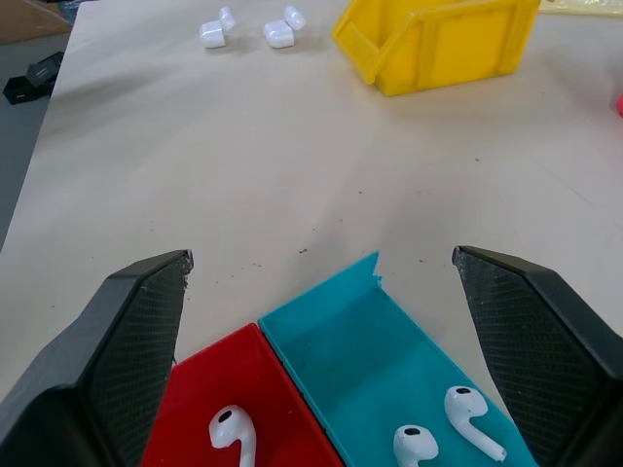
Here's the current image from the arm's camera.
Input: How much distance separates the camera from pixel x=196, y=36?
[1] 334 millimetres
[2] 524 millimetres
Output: 2
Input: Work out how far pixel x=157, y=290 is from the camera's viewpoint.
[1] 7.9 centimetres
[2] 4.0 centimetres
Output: 1
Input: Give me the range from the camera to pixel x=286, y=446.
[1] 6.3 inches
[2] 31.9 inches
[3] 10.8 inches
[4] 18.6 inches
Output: 1
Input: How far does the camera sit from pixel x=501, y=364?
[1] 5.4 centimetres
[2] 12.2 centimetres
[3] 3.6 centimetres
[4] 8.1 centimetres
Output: 4
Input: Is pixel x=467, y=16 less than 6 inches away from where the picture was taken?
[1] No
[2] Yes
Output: 1
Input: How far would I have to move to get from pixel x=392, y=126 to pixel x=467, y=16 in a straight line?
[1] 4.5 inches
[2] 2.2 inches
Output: 1
